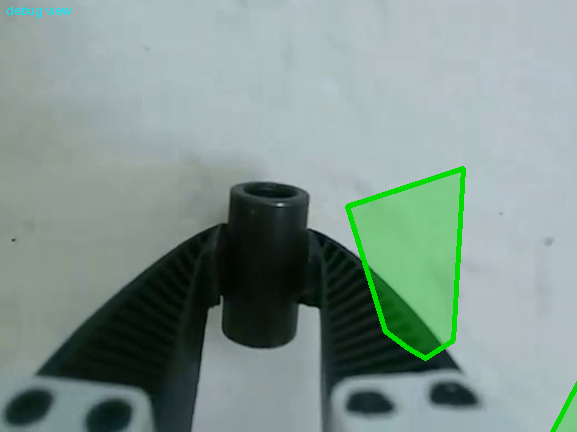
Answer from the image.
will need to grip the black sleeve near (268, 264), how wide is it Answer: approx. 1.9 centimeters
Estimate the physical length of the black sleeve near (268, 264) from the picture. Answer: approx. 4.1 centimeters
